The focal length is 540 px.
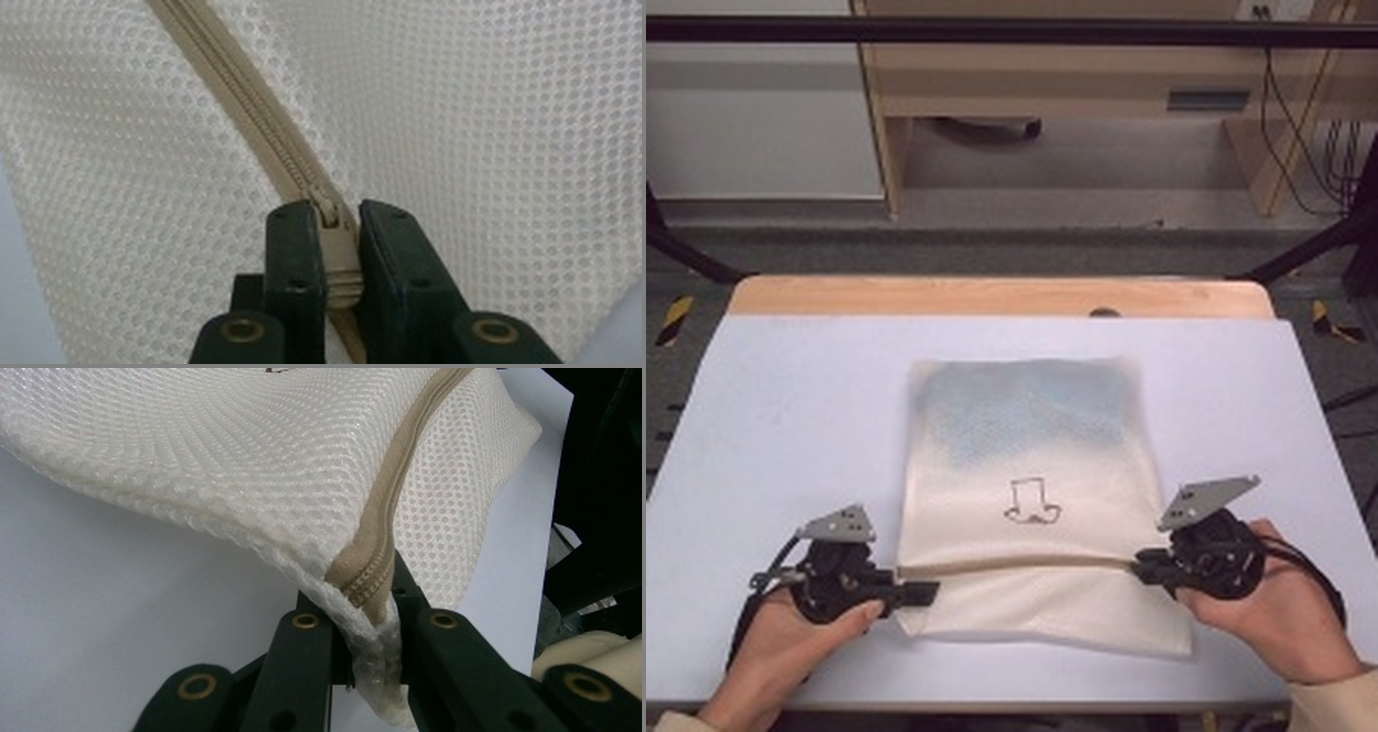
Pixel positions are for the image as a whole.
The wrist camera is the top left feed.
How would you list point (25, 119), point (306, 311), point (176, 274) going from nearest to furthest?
1. point (306, 311)
2. point (176, 274)
3. point (25, 119)

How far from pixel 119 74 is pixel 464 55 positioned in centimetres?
11.0

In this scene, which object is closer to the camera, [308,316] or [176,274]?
[308,316]

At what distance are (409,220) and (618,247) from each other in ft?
0.300

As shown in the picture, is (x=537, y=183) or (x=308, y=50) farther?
(x=537, y=183)

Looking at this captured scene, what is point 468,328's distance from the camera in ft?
0.229

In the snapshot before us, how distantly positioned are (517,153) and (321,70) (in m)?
0.073

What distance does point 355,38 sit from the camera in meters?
0.174

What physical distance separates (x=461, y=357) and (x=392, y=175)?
0.077 m

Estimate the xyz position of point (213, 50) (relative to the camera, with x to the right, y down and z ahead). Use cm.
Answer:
(-2.5, -3.0, 12.1)

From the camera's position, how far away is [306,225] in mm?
92

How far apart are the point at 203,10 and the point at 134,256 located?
0.059 m

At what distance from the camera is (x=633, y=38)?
174mm

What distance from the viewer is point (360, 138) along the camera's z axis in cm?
13.0

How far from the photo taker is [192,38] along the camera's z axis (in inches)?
4.85

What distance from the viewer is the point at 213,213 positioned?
0.371 ft

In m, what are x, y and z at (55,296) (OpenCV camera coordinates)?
(-0.068, 0.029, 0.131)

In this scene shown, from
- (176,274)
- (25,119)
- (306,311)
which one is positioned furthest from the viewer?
(25,119)

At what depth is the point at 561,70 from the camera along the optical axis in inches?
6.89

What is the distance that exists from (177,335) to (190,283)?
0.011 m

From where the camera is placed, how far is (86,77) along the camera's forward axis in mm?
132

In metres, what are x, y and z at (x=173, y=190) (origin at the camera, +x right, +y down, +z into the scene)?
(-0.033, 0.002, 0.119)

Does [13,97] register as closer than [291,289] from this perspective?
No
